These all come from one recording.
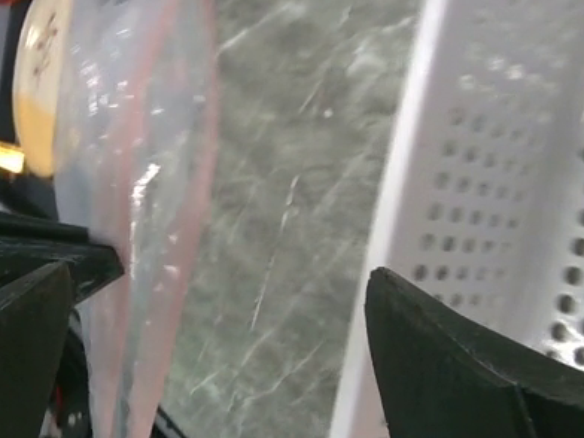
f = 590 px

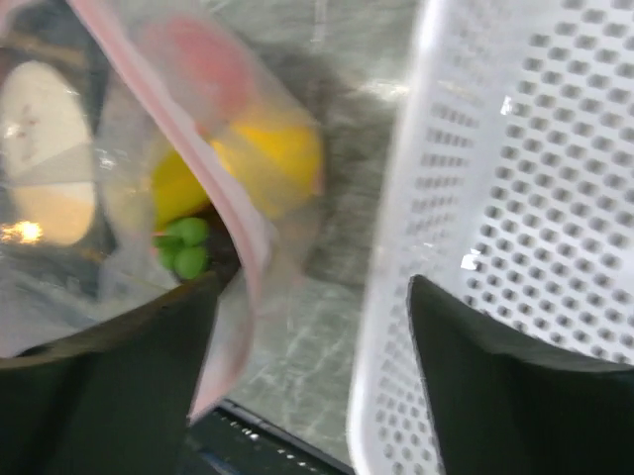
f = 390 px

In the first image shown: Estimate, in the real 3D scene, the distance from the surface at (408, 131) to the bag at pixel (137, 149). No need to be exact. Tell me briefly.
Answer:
roughly 9cm
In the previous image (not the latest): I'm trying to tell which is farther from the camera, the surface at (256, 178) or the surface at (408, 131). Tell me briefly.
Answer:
The surface at (256, 178) sits farther back.
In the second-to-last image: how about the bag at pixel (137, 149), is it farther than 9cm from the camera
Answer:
yes
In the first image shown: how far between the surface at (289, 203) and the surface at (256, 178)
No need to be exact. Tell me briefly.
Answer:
About 3cm apart.
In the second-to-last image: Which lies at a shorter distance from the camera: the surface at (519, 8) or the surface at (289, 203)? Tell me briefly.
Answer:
The surface at (519, 8) sits closer.
